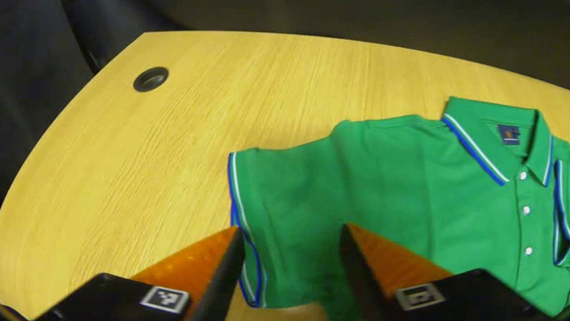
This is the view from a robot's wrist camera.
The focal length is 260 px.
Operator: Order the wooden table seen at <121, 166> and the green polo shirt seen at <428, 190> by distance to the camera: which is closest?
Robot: the green polo shirt
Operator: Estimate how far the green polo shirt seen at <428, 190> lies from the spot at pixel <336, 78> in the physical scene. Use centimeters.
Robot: 16.9 cm
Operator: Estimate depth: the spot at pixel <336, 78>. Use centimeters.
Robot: 27.0 cm
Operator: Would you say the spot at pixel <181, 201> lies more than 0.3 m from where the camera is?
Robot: nope
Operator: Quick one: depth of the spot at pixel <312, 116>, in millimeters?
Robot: 242 mm
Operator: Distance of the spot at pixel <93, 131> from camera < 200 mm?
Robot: nope
